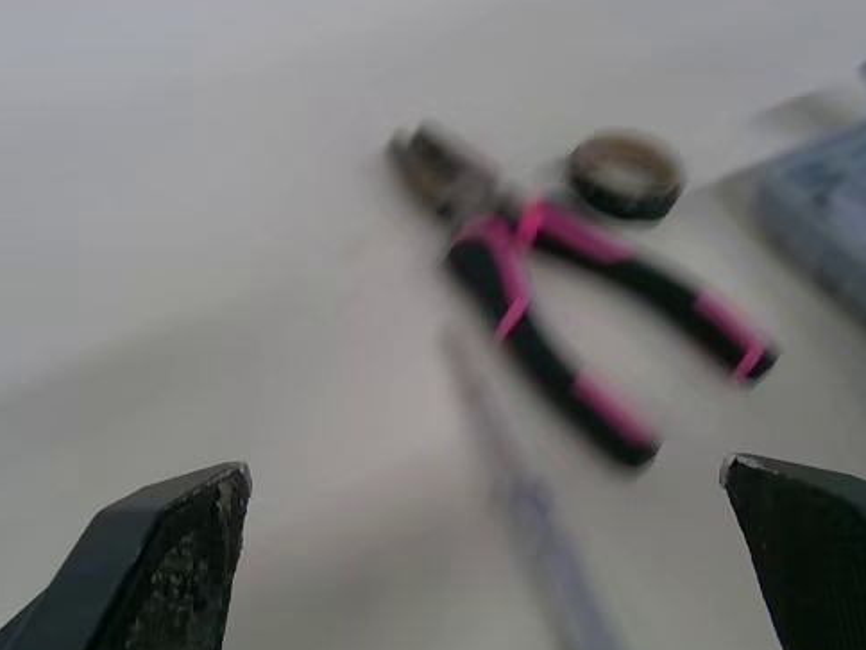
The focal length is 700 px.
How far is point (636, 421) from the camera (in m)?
0.200
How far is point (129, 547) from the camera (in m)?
0.068
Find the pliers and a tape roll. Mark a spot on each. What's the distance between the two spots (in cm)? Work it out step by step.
Pliers: pixel (500, 224), depth ~ 23.0 cm
Tape roll: pixel (627, 178), depth ~ 26.0 cm
Gap across the image ~ 5.7 cm
Depth gap = 26.0 - 23.0 = 3.0 cm
Straight-line distance = sqrt(gap across the image**2 + depth gap**2) = sqrt(5.7**2 + 3.0**2) = 6.4 cm
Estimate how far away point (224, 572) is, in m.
0.093
